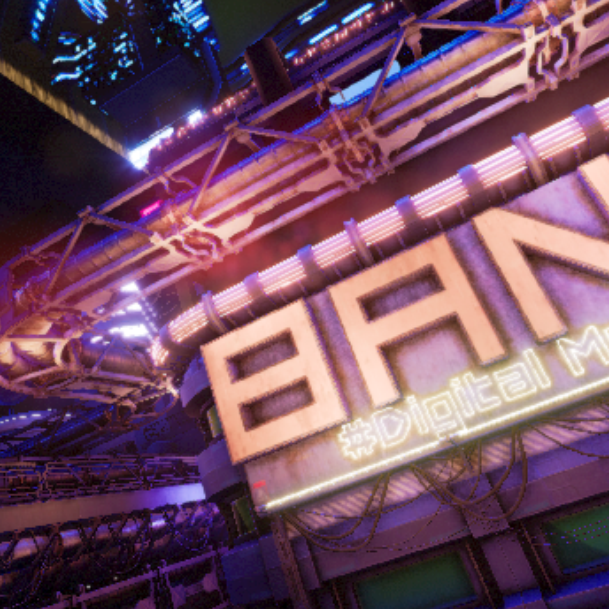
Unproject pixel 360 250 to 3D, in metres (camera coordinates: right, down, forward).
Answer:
(1.53, -1.61, 16.25)

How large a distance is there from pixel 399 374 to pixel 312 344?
2316mm

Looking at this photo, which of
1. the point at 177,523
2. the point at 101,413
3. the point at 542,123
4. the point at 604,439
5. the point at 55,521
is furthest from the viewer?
the point at 101,413

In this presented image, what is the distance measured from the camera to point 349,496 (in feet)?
50.7

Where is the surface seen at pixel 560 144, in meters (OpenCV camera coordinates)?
(6.53, -4.21, 14.84)

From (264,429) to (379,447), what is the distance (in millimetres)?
2945

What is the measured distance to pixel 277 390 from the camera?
15.3 metres

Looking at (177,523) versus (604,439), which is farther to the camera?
(177,523)

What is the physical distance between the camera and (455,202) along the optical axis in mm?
15700

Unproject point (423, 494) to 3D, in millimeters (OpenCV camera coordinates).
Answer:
(2932, 4705, 15095)

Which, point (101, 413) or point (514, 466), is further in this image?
point (101, 413)

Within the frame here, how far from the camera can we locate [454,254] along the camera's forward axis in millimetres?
14284

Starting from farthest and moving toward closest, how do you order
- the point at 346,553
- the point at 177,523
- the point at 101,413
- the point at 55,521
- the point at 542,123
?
the point at 101,413 → the point at 177,523 → the point at 542,123 → the point at 55,521 → the point at 346,553

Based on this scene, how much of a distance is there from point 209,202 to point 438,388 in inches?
292

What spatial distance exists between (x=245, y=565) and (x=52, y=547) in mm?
6784

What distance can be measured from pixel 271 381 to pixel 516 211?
7.64 metres

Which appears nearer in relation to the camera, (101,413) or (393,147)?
(393,147)

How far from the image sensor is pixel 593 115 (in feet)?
47.7

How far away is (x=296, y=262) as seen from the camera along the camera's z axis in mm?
16715

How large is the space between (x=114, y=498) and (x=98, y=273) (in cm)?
944

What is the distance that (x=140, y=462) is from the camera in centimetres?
3818

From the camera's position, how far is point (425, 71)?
1300 cm

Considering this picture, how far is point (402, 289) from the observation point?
1522 cm
